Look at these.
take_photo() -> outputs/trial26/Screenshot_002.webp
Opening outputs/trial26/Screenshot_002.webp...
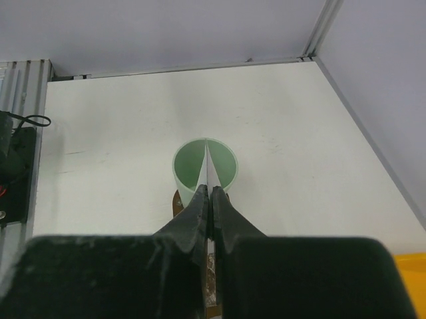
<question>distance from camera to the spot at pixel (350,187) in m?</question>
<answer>0.534 m</answer>
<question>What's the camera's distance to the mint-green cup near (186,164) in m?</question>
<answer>0.385 m</answer>
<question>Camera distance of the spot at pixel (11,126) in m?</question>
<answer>0.407 m</answer>
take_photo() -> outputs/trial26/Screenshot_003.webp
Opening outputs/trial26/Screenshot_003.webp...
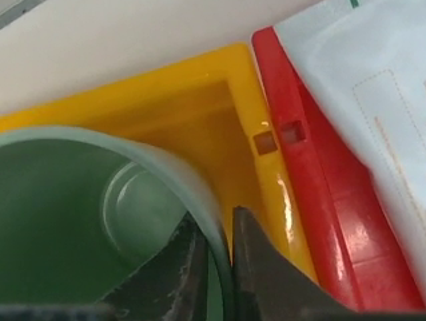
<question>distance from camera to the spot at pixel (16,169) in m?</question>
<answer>0.148 m</answer>
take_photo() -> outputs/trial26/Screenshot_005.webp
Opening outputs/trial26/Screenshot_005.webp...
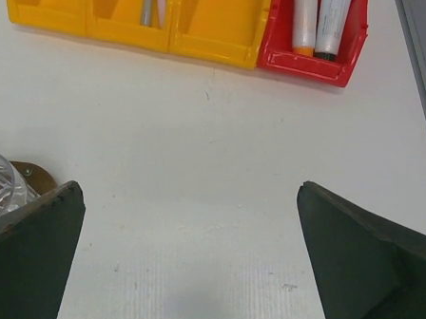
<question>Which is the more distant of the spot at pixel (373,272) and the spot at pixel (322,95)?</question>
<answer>The spot at pixel (322,95)</answer>
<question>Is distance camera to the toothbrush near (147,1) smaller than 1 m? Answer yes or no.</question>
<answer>Yes</answer>
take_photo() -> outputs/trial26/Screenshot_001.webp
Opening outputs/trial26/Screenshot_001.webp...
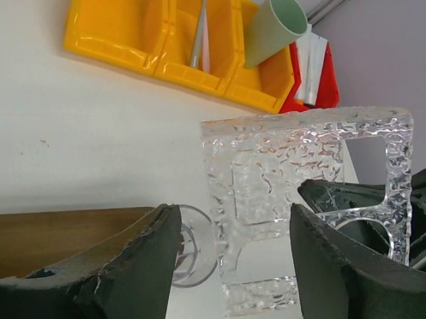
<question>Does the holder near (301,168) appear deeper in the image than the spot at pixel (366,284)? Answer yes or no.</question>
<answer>Yes</answer>
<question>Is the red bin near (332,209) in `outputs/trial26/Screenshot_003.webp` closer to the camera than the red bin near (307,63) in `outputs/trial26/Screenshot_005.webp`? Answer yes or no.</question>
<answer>Yes</answer>
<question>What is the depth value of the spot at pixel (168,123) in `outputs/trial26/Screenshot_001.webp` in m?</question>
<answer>0.517 m</answer>
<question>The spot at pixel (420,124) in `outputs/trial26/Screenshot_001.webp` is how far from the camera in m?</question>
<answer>0.662 m</answer>
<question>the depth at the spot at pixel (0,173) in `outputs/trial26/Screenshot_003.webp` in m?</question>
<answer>0.144 m</answer>
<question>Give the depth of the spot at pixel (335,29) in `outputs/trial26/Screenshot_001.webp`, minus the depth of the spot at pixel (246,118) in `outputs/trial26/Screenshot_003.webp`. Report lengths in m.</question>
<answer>0.641 m</answer>
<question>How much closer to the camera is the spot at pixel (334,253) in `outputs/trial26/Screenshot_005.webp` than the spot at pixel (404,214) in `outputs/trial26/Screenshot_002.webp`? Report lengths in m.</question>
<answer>0.399 m</answer>
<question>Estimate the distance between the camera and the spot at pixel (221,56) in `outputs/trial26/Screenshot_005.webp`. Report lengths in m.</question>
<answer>0.493 m</answer>
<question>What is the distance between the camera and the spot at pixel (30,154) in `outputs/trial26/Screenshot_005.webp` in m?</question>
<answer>0.472 m</answer>
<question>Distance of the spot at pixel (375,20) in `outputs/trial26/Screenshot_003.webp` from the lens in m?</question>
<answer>0.157 m</answer>
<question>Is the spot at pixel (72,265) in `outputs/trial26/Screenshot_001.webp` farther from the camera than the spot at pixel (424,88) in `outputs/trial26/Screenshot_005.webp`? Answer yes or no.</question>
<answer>No</answer>
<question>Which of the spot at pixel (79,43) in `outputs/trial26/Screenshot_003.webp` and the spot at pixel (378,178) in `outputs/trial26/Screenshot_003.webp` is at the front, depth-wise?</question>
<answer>The spot at pixel (378,178) in `outputs/trial26/Screenshot_003.webp`</answer>
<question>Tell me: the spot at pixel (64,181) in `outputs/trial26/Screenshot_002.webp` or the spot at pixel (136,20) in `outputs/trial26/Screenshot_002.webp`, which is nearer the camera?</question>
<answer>The spot at pixel (64,181) in `outputs/trial26/Screenshot_002.webp`</answer>
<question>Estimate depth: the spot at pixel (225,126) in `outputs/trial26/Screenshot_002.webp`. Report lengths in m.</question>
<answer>0.578 m</answer>
